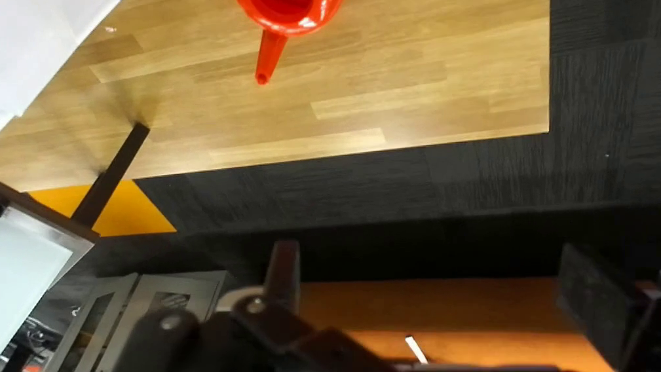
Operator: Is point (x=258, y=153) nearer to the point the photo was taken from than point (x=507, y=78)?
Robot: No.
Operator: Distance from camera: which is greater, point (x=609, y=170) or point (x=434, y=198)?
Robot: point (x=434, y=198)
Operator: What's the camera's distance to point (x=388, y=91)? [cm] Roughly is fine. Just the number.
Robot: 58
Operator: Which is the far one, point (x=13, y=235) or point (x=323, y=305)?
Robot: point (x=323, y=305)
